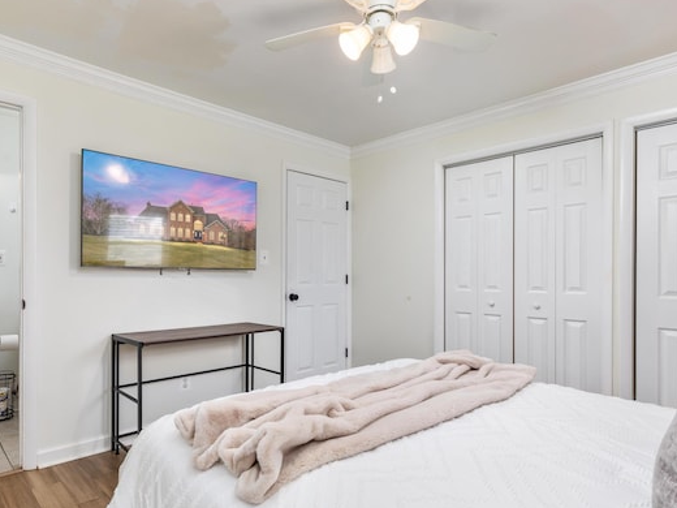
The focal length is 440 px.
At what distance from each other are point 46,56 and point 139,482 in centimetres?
244

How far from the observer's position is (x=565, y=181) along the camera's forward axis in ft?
10.2

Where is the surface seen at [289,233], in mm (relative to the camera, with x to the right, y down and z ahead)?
(-434, -173, 3850)

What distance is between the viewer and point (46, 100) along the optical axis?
8.38 ft

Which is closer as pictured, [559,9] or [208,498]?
[208,498]

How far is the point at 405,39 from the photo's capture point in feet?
5.91

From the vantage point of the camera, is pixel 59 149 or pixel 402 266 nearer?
pixel 59 149

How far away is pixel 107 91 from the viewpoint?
280cm

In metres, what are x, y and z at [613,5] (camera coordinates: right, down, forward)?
(1.30, -1.17, 2.15)

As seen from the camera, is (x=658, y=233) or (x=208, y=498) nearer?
(x=208, y=498)

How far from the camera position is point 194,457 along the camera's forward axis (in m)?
1.17

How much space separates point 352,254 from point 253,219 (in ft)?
4.03

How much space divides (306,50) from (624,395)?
9.44 ft

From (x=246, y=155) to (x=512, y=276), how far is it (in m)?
2.30

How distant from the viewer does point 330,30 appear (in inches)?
74.1

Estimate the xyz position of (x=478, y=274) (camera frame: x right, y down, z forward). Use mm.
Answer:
(1122, 167, 3521)

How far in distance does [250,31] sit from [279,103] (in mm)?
937

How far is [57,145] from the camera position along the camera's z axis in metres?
2.60

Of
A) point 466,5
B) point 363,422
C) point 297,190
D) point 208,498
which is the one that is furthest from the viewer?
point 297,190

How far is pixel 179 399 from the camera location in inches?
121

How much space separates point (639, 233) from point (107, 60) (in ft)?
11.3

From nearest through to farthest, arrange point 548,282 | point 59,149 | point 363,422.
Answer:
point 363,422 < point 59,149 < point 548,282

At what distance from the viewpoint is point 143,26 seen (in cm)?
227
